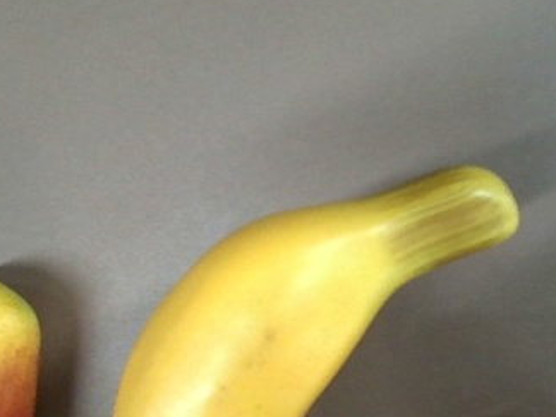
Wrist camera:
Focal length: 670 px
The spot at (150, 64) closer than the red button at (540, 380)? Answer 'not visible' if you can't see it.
not visible
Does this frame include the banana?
yes
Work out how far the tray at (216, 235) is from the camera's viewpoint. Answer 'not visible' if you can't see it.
not visible
